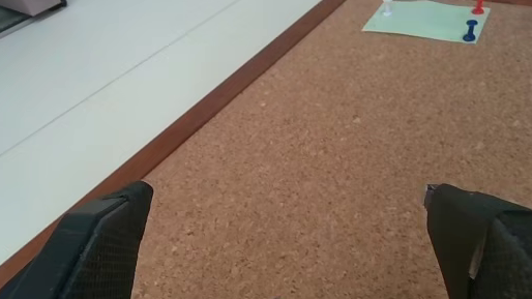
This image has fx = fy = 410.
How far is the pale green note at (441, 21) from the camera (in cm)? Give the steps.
Real size ≈ 7.4 cm
Opposite edges: (374, 14), (483, 26)
Size in the image = sqrt((483 - 374)^2 + (26 - 14)^2) = 110 px
Depth = focal length * real size / size in the image = 410 * 7.4 / 110 = 27.6 cm
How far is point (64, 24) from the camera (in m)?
0.43
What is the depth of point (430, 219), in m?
0.10
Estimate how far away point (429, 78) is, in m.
0.23
